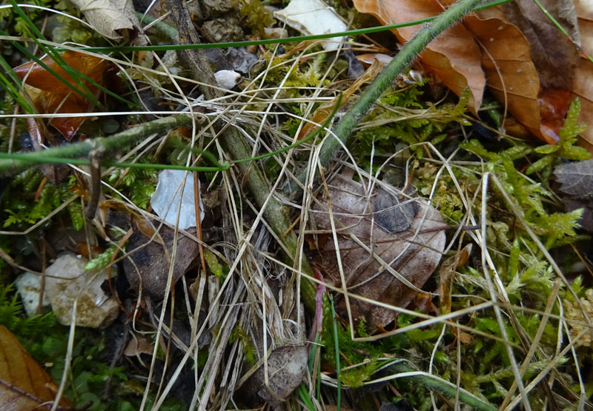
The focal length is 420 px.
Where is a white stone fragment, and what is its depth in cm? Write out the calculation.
Location: (80, 289)
Endpoints: (52, 264), (108, 324)
Apparent span = √((108 - 52)² + (324 - 264)²) = 82 px
Physical span ≈ 2.4 cm
Distance = focal length × physical span / apparent span = 420 × 2.4 / 82 = 12.3 cm
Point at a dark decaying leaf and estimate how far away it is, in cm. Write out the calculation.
Location: (388, 241)
Endpoints: (349, 172), (392, 319)
Apparent span = √((392 - 349)² + (319 - 172)²) = 153 px
Physical span ≈ 4.4 cm
Distance = focal length × physical span / apparent span = 420 × 4.4 / 153 = 12.1 cm
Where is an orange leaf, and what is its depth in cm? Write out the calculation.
Location: (507, 65)
Endpoints: (483, 10), (538, 136)
Apparent span = √((538 - 483)² + (136 - 10)²) = 137 px
Physical span ≈ 4.4 cm
Distance = focal length × physical span / apparent span = 420 × 4.4 / 137 = 13.5 cm
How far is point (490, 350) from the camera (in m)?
0.123
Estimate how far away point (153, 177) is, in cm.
12.6
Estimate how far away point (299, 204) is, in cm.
12.4
